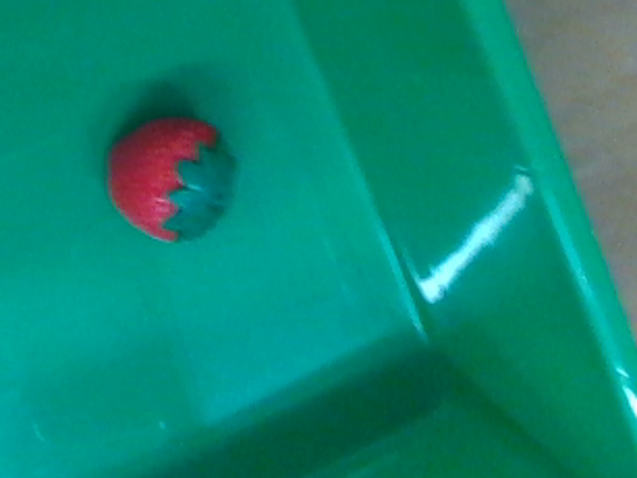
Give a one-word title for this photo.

Strawberry

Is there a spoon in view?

No, there's no spoon.

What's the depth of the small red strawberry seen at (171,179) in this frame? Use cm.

29.4 centimetres

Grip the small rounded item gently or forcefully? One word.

Gently

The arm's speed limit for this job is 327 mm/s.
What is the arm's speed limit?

The arm's speed limit is 327 mm/s.

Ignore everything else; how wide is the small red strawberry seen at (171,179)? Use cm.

2.9 centimetres

